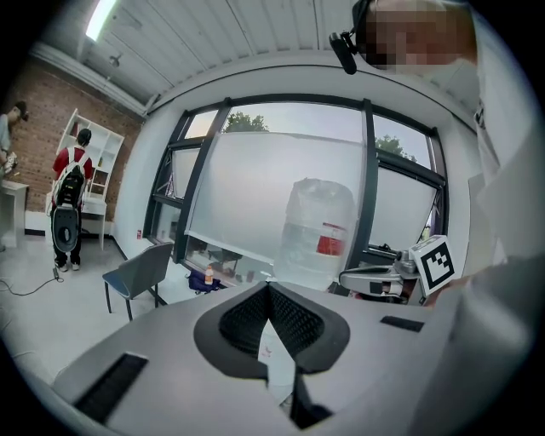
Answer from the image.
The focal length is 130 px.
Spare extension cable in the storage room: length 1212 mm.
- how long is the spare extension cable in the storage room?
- The spare extension cable is 1212 mm long.
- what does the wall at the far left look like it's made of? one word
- Brick
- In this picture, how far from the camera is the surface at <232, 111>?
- 57.4 inches
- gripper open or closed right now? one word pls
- Open
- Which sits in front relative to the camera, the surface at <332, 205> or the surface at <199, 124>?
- the surface at <332, 205>
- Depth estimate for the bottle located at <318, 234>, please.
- 15.8 inches
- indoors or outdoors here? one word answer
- Indoors
